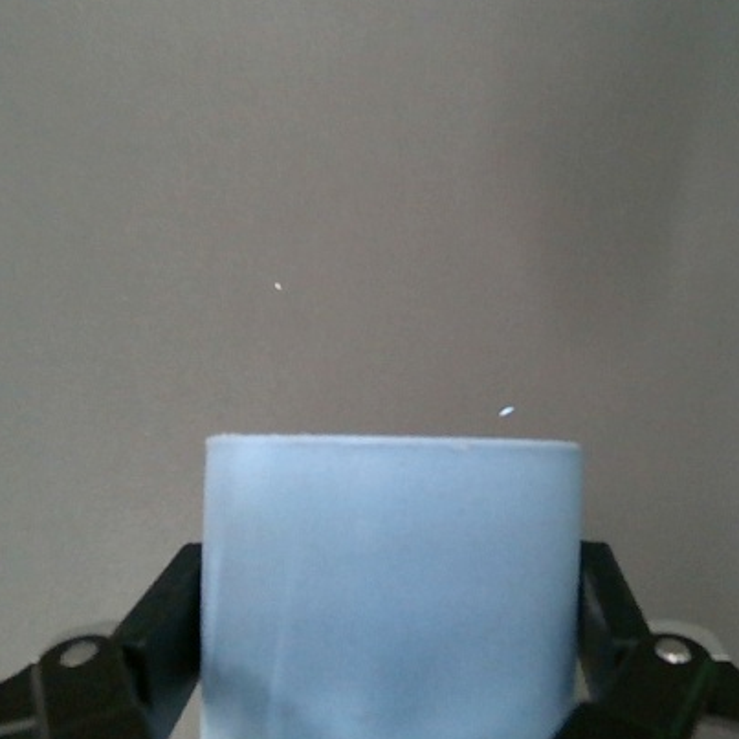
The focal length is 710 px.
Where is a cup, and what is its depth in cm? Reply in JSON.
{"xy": [393, 576], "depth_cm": 11.4}
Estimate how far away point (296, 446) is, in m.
0.117
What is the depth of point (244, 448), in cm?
12.3
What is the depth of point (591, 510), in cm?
42.2
